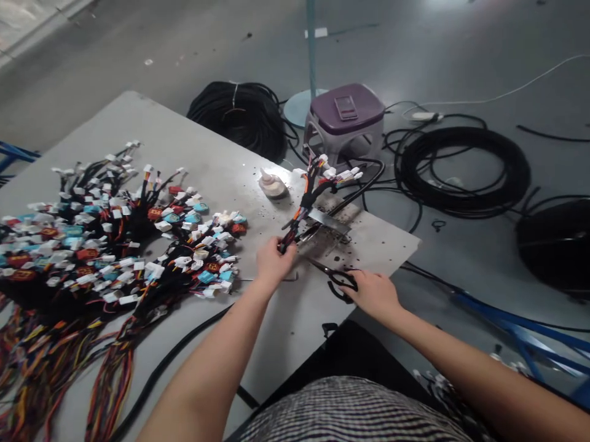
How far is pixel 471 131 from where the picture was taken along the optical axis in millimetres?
1252

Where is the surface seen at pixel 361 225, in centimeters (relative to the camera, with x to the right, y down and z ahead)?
(16.9, 1.5, 50.0)

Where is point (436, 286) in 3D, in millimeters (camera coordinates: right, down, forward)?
(828, 509, 1150)

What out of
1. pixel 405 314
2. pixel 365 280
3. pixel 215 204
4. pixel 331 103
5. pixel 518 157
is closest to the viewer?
pixel 405 314

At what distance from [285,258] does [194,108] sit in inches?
60.76

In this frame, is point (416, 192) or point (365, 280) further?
point (416, 192)

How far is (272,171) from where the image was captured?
1.852 feet

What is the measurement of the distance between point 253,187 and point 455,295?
1.313 m

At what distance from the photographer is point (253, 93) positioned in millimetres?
1226

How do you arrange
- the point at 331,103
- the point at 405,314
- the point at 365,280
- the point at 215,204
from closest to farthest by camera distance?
the point at 405,314 < the point at 365,280 < the point at 215,204 < the point at 331,103

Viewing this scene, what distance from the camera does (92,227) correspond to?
1.747ft

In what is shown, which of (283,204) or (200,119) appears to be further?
(200,119)

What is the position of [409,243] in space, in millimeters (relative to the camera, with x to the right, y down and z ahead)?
(278, 71, 479)

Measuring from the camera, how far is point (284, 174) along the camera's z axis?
0.562 m

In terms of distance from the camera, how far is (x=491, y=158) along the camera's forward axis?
48.27 inches

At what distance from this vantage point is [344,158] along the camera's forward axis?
4.001ft

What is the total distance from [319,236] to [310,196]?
0.156 metres

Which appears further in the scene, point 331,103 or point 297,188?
point 331,103

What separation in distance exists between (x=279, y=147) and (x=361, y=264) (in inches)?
48.56

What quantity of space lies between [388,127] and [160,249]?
161.8 centimetres

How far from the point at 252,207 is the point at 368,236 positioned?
0.326 m

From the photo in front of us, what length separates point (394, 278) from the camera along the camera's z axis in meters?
1.261

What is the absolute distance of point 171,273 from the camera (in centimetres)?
46.6
